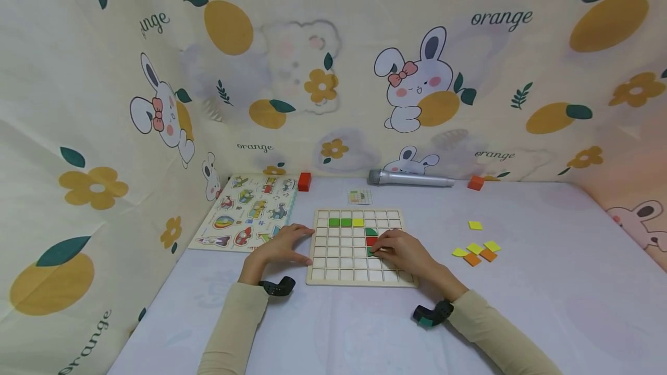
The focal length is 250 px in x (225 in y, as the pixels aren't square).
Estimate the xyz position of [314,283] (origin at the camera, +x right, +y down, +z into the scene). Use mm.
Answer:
(-27, 214, 500)

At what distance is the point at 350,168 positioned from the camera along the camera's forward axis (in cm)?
72.1

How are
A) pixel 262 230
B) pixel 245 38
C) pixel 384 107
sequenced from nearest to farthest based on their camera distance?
pixel 245 38
pixel 384 107
pixel 262 230

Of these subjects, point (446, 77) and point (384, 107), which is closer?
point (446, 77)

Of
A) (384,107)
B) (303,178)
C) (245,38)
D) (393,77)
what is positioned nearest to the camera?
(245,38)

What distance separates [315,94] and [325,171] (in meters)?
0.267

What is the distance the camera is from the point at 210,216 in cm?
65.2

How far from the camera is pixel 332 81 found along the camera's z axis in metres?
0.500

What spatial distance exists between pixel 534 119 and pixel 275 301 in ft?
2.276

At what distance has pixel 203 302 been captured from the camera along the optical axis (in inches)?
19.29

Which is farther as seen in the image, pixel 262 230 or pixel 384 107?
pixel 262 230

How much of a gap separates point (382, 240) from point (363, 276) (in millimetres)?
88

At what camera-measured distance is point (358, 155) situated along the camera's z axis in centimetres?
67.6

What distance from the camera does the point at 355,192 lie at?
27.69 inches

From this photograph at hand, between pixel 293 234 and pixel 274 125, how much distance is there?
288 mm

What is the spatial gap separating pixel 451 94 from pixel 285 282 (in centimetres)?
52.2

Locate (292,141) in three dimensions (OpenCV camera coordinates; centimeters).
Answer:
(-9.1, -13.1, 64.4)

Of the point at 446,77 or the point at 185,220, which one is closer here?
the point at 446,77

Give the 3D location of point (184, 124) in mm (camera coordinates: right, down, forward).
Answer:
(-296, -145, 516)

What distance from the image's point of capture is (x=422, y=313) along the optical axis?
16.76 inches

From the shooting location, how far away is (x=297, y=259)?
1.687 ft

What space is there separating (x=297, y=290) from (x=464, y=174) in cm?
55.4

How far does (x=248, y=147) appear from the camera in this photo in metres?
0.674
